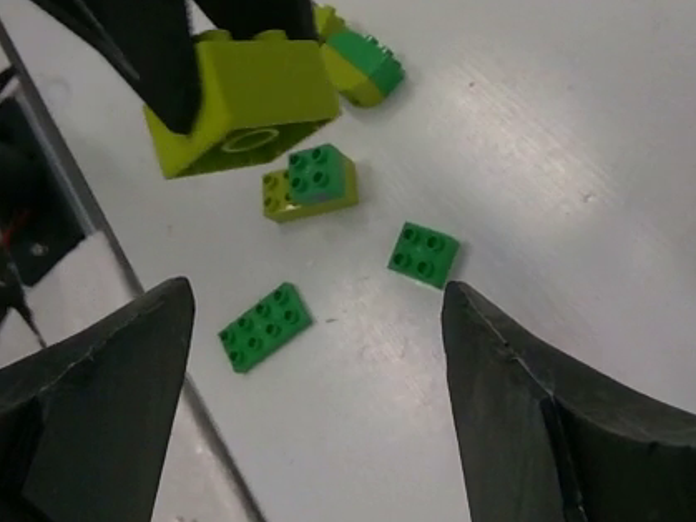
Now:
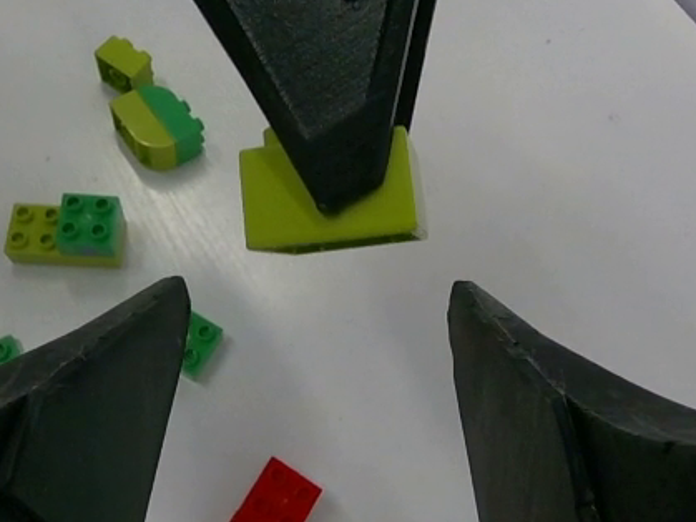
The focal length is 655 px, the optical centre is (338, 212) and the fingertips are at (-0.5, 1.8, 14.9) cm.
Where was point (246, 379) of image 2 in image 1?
[490, 276]
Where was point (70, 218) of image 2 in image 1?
[296, 174]
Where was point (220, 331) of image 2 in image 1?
[449, 239]
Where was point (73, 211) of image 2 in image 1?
[298, 167]
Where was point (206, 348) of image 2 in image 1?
[439, 256]
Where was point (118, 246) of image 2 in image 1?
[347, 185]
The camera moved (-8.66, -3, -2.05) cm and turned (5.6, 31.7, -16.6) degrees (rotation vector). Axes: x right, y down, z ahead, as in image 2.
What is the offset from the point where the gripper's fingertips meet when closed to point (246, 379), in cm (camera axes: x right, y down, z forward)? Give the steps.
Match in image 1: (490, 276)
Lens distortion: small
Without the rotation = (490, 276) rotated by (-5.6, -31.7, 16.6) degrees = (85, 334)
Parallax in x = 85 - 246 = -161 px
Pixels from centre = 85 - 338 = -253 px
Depth = (focal length * move right - pixels from centre * move ahead) / parallax = (655 * (-8.66) - (-253) * (-2.05)) / (-161) = (-5672.3 - 518.65) / (-161) = -6190.95 / (-161) = 38.5 cm
Right of the camera = (x - centre x) * depth / focal length = (246 - 338) * 38.5 / 655 = -5.4 cm
Down from the camera = (y - centre y) * depth / focal length = (379 - 212) * 38.5 / 655 = 9.8 cm
From the fingertips = (right, down, depth) - fingertips = (-5.4, 9.8, 38.5) - (-0.5, 1.8, 14.9) = (-4.9, 8.0, 23.6) cm
Is that point where the fingertips would close? no
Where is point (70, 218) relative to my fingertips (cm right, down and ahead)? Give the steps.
Match in image 1: (296, 174)
Lens distortion: small
Without the rotation = (296, 174) rotated by (-5.6, -31.7, 16.6) degrees = (-114, 164)
Parallax in x = -114 - 70 = -184 px
Pixels from centre = -114 - 338 = -452 px
Depth = (focal length * move right - pixels from centre * move ahead) / parallax = (655 * (-8.66) - (-452) * (-2.05)) / (-184) = (-5672.3 - 926.6) / (-184) = -6598.9 / (-184) = 35.9 cm
Right of the camera = (x - centre x) * depth / focal length = (70 - 338) * 35.9 / 655 = -14.7 cm
Down from the camera = (y - centre y) * depth / focal length = (218 - 212) * 35.9 / 655 = 0.3 cm
From the fingertips = (right, down, depth) - fingertips = (-14.7, 0.3, 35.9) - (-0.5, 1.8, 14.9) = (-14.2, -1.5, 21.0) cm
Is that point where the fingertips would close? no
